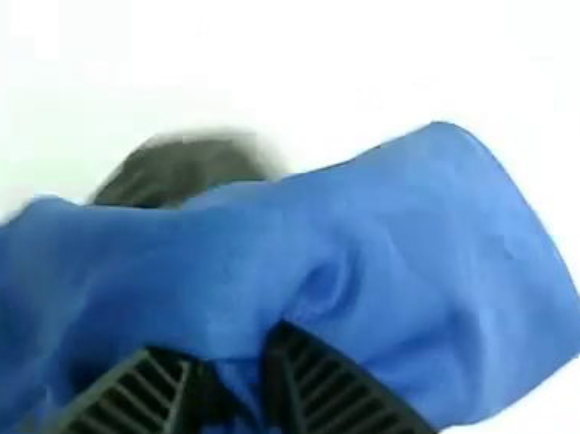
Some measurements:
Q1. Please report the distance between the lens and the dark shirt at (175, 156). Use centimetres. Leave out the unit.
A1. 34.4

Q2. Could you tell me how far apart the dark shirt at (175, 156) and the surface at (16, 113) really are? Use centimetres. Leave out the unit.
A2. 13.7

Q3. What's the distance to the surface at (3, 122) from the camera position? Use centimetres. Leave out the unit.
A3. 42.2

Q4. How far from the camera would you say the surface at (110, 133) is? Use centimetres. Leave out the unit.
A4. 40.3

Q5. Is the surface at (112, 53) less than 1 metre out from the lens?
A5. yep

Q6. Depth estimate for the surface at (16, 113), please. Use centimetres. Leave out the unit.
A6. 42.2

